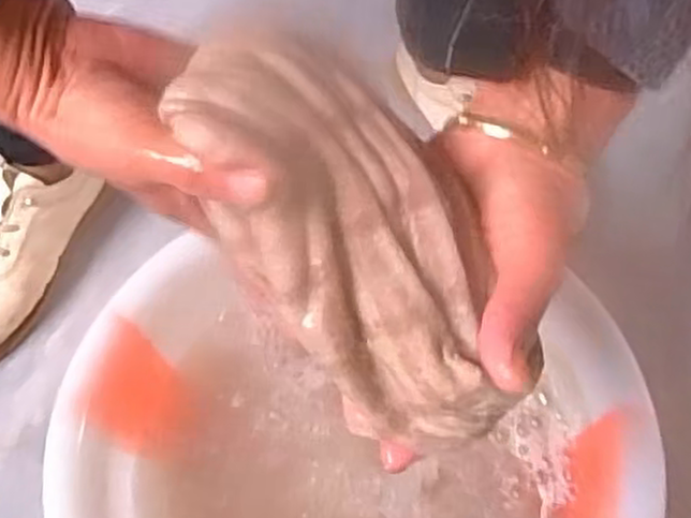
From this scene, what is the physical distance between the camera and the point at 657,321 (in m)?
0.59

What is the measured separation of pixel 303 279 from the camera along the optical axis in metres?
0.30

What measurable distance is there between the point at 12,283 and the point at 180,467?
19.7 cm

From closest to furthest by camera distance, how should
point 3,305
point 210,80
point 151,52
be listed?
point 210,80
point 151,52
point 3,305

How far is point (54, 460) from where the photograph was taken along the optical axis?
0.44m

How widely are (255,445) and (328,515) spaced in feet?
0.21

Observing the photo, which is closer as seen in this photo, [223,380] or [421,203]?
[421,203]

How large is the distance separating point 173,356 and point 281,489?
121 millimetres

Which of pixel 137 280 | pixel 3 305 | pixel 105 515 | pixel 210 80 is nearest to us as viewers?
pixel 210 80

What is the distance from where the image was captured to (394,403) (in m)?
0.33

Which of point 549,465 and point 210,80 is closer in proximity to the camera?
point 210,80

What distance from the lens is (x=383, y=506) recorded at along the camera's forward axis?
0.49 metres

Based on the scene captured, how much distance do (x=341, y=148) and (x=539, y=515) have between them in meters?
0.29

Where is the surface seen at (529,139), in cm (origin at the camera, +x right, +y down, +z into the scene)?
(7.6, -4.9, 33.1)

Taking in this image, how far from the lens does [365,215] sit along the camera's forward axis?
0.30 meters

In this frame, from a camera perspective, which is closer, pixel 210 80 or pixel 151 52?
pixel 210 80

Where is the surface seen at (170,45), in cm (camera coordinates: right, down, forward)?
(-7.6, -9.2, 33.9)

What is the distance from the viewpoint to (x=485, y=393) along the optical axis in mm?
301

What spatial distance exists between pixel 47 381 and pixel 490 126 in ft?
1.31

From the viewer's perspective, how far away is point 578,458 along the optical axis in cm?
49.0

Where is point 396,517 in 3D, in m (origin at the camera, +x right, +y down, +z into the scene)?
(0.031, 0.158, 0.485)

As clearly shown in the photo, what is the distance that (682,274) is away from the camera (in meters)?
0.61

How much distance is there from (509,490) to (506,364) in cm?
23.1
